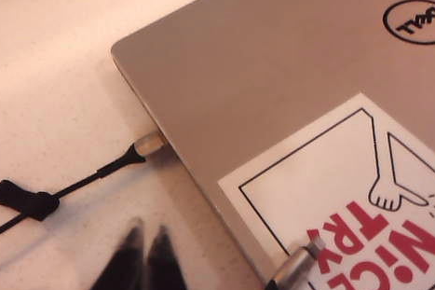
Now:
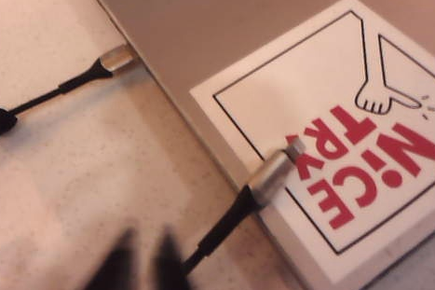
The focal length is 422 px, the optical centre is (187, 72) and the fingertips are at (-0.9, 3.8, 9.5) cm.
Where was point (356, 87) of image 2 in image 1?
[369, 183]
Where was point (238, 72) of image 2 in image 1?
[261, 165]
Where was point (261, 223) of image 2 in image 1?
out of view
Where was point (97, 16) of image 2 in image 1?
[129, 99]
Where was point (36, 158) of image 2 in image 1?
[76, 238]
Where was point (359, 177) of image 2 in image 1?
[373, 272]
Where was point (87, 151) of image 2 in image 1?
[122, 233]
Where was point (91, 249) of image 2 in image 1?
out of view
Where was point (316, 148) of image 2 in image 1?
[334, 243]
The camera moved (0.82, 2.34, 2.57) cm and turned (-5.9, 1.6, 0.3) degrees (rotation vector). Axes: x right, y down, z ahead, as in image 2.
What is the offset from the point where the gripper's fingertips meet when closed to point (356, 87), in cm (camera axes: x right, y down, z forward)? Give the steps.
Same point in image 1: (369, 183)
Lens distortion: small
Without the rotation = (369, 183) rotated by (5.9, -1.6, -0.3) degrees = (352, 136)
Parallax in y = 136 - 87 = 49 px
Pixels from centre = 136 - 72 = 64 px
Depth = (focal length * move down - pixels from centre * move ahead) / parallax = (422 * 2.34 - 64 * 2.57) / 49 = (987.48 - 164.48) / 49 = 823 / 49 = 16.8 cm
Right of the camera = (x - centre x) * depth / focal length = (356 - 187) * 16.8 / 422 = 6.7 cm
Down from the camera = (y - centre y) * depth / focal length = (87 - 72) * 16.8 / 422 = 0.6 cm
Offset = (right, down, depth) - fingertips = (6.7, 0.6, 16.8) - (-0.9, 3.8, 9.5) = (7.6, -3.2, 7.3) cm
If I closed now, would that point be between the fingertips? no
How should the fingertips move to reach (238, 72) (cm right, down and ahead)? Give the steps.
Same point in image 1: (261, 165)
Lens distortion: small
Without the rotation = (261, 165) rotated by (5.9, -1.6, -0.3) degrees = (248, 120)
Parallax in y = 120 - 72 = 48 px
Pixels from centre = 120 - 72 = 48 px
Depth = (focal length * move down - pixels from centre * move ahead) / parallax = (422 * 2.34 - 48 * 2.57) / 48 = (987.48 - 123.36) / 48 = 864.12 / 48 = 18.0 cm
Right of the camera = (x - centre x) * depth / focal length = (238 - 187) * 18.0 / 422 = 2.2 cm
Down from the camera = (y - centre y) * depth / focal length = (72 - 72) * 18.0 / 422 = 0.0 cm
Offset = (right, down, depth) - fingertips = (2.2, 0.0, 18.0) - (-0.9, 3.8, 9.5) = (3.1, -3.8, 8.5) cm
If I closed now, would that point be between the fingertips? no
